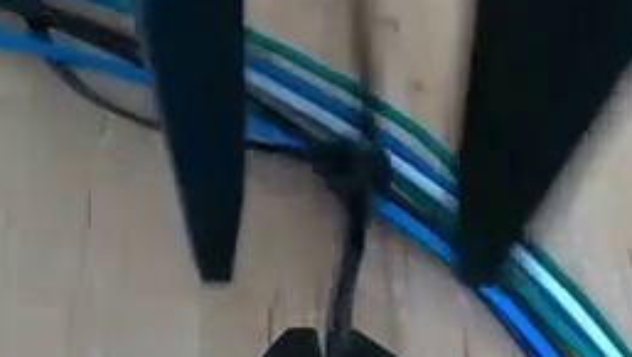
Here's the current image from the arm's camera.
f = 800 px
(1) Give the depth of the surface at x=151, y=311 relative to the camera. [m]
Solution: 0.124 metres
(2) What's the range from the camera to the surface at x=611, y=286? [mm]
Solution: 164 millimetres
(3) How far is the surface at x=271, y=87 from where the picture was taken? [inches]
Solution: 6.2 inches
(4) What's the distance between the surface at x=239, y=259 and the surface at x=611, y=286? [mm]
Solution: 78 millimetres
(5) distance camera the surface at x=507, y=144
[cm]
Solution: 10.4 centimetres
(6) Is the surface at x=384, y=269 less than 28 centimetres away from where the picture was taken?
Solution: Yep
